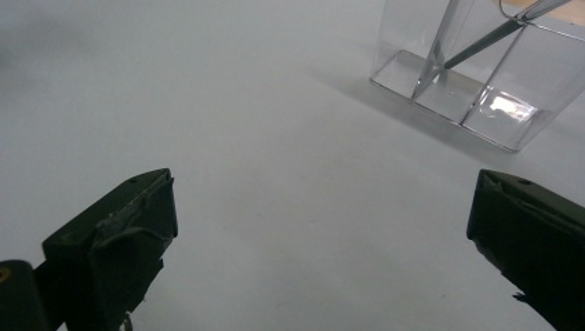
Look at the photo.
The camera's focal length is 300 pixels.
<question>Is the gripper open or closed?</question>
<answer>It is open.</answer>
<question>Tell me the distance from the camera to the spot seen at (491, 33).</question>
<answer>17.0 cm</answer>
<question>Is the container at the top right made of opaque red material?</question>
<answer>No, the container at the top right is clear and see-through.</answer>
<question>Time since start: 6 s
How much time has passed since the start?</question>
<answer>6 seconds have passed since the start.</answer>
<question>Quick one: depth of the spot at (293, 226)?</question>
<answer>19.3 cm</answer>
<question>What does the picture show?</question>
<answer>Two dark gripper fingers are spread apart over a plain pale surface, with a clear divided container at the top right holding a thin grey item.</answer>
